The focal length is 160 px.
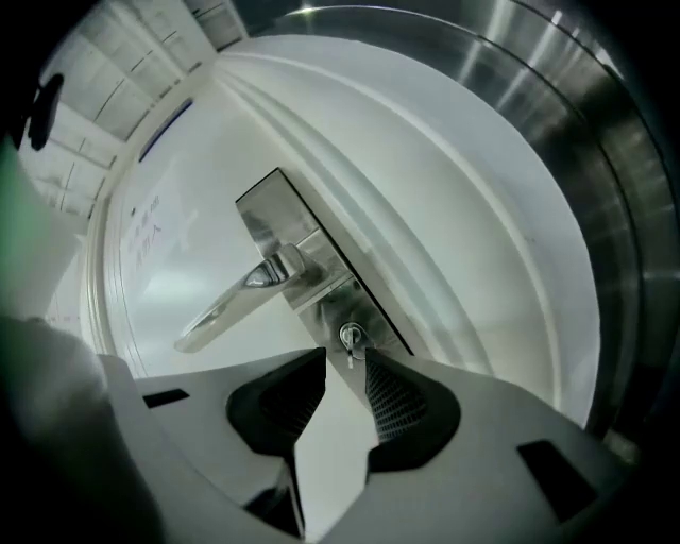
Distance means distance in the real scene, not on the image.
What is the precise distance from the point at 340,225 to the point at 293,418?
0.509 ft

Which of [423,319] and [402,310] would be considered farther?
[402,310]

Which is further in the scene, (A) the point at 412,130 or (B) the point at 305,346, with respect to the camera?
(B) the point at 305,346

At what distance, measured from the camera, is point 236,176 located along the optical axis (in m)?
0.175

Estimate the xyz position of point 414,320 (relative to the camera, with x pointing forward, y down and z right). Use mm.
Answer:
(138, 45, 67)

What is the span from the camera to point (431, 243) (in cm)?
11.1

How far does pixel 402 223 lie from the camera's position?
0.116m

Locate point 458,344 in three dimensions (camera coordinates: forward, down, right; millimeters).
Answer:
(108, 59, 95)

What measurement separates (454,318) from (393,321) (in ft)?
0.176

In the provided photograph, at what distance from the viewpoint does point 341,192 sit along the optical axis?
12.7cm

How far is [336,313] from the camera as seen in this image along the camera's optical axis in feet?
0.464

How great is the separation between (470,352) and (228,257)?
26.5 cm

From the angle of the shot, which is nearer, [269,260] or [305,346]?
[269,260]

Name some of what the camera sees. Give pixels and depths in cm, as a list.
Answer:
- lever handle (230, 309): 9.2 cm
- steel lock plate (279, 218): 15.8 cm
- key (351, 345): 13.9 cm

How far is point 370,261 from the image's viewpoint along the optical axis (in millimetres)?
149

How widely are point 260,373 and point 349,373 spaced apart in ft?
0.324

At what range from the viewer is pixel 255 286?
89 mm

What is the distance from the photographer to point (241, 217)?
16.6 centimetres
